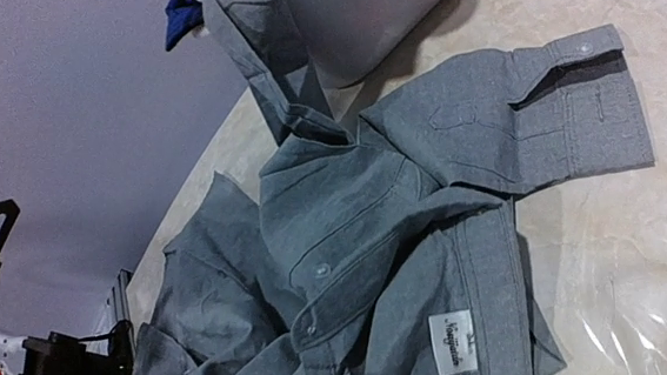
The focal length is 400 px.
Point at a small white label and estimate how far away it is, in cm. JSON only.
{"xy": [453, 334], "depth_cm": 19.8}
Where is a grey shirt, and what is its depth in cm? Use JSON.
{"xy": [348, 315], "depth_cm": 20.0}
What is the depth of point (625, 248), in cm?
18.5
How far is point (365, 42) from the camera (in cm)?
33.1
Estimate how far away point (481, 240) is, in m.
0.197
